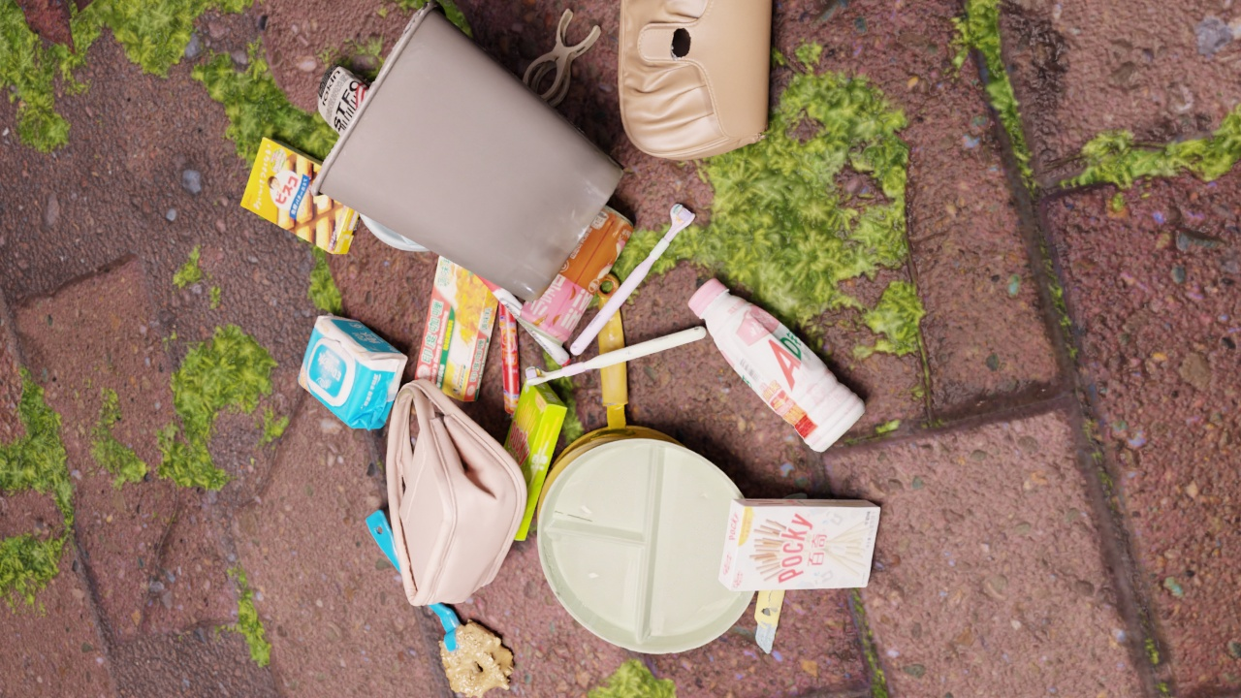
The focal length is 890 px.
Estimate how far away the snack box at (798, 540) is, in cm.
86.0
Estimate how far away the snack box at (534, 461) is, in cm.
95.7
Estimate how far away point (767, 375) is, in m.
0.842
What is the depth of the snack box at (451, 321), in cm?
98.5
